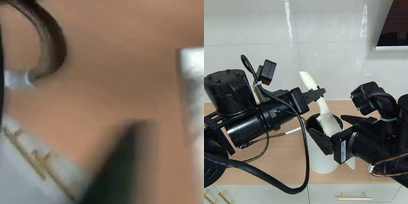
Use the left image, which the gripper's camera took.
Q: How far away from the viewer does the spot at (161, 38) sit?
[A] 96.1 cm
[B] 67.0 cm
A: B
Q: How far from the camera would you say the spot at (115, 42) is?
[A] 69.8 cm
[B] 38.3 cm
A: A
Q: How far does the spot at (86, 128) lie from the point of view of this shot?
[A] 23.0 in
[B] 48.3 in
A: A
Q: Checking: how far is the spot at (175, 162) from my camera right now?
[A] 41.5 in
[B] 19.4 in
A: B
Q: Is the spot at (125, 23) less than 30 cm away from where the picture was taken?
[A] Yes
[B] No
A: B
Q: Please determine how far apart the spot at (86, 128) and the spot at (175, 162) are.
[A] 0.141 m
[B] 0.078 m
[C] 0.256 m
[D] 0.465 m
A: A
